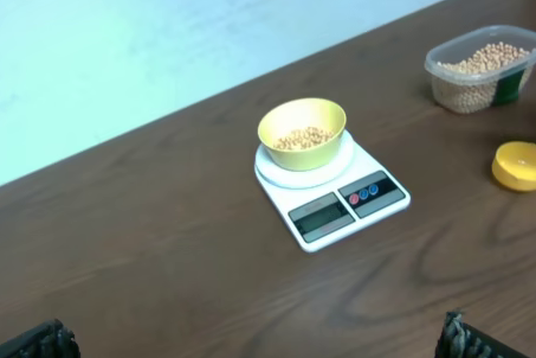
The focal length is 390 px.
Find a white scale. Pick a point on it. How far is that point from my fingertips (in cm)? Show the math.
Where the fingertips would meet: at (252, 344), depth: about 9.5 cm
White scale: at (330, 199), depth: about 49.5 cm
Forward = object depth - fingertip depth = 49.5 - 9.5 = 40.0 cm
Right of the fingertips: about 9.7 cm
Down from the fingertips: about -4.5 cm
Distance = sqrt(forward^2 + right^2 + down^2) = sqrt(40.0^2 + 9.7^2 + (-4.5)^2) = 41.4 cm
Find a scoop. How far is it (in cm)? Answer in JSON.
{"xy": [525, 165], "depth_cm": 45.7}
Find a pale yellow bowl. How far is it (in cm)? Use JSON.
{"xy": [309, 112], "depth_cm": 55.6}
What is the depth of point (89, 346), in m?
0.443
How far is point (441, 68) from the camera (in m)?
0.564
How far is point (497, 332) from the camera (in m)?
0.357
